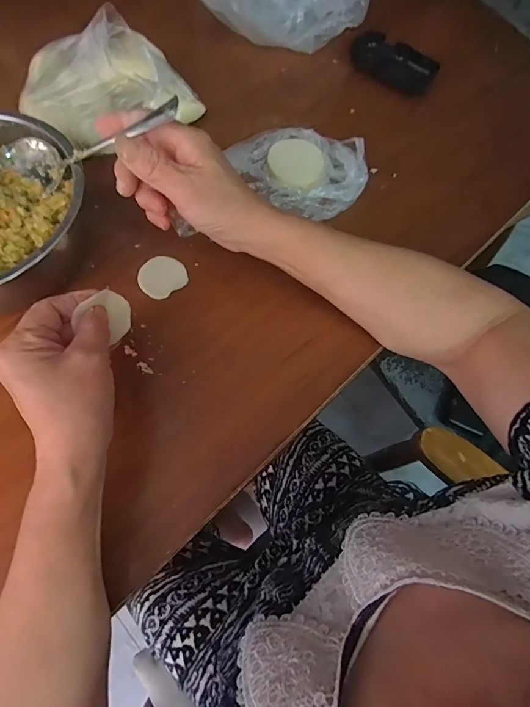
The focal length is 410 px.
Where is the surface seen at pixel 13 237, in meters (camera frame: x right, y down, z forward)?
(-0.200, -0.092, 0.323)

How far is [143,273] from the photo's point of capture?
39.3 centimetres

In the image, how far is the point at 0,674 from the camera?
0.222 meters

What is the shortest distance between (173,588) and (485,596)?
1.445 ft

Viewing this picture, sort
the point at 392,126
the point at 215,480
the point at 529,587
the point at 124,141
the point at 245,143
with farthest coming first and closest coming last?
the point at 392,126, the point at 245,143, the point at 215,480, the point at 124,141, the point at 529,587

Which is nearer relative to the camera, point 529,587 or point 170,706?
point 529,587

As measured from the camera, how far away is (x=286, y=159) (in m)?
0.433

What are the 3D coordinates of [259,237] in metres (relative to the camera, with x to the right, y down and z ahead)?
(-0.004, -0.092, 0.321)

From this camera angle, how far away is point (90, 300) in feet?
0.993

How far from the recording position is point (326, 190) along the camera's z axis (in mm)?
412

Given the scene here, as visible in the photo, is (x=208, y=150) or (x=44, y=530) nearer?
(x=44, y=530)

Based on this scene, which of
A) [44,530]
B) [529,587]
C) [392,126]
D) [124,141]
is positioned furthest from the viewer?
[392,126]

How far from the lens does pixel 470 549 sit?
0.826 ft

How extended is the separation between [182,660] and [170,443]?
0.338 m

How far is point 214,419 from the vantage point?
34.3 centimetres

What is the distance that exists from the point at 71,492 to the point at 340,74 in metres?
0.575

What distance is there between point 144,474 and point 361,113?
49.9 cm

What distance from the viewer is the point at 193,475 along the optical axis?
12.85 inches

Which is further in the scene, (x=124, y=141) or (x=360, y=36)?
(x=360, y=36)

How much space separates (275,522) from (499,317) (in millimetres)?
428

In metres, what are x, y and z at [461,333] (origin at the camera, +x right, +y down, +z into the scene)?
(0.159, -0.017, 0.328)

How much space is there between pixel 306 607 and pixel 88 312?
265 millimetres

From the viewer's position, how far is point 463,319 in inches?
12.63
